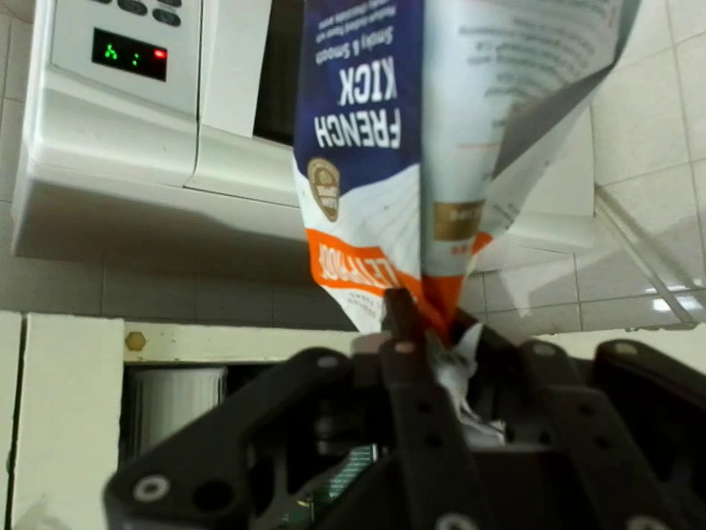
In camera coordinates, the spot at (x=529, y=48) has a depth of 12cm.
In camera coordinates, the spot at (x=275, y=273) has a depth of 60cm.
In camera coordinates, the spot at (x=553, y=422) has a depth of 9cm.
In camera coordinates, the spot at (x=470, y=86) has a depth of 13cm.
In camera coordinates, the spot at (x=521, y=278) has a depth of 58cm.
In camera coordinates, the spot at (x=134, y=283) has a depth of 59cm.
